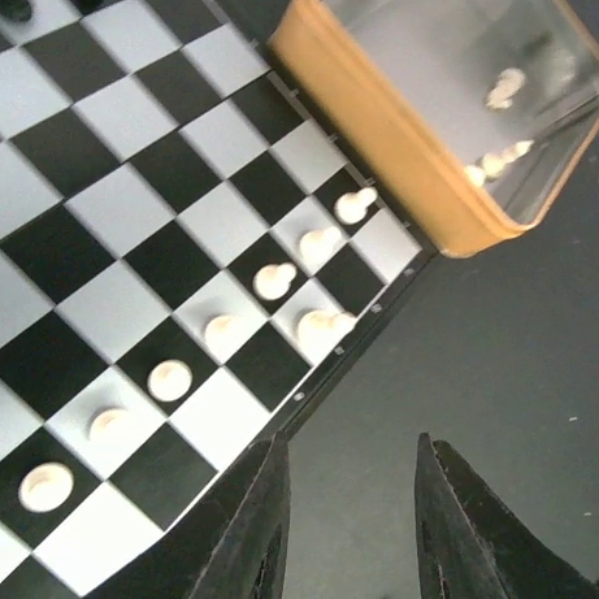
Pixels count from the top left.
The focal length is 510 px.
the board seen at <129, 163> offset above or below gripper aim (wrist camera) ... Up by 25 mm.
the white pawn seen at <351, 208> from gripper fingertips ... 188 mm.
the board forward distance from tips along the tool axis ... 154 mm.
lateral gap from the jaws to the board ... Left by 102 mm.
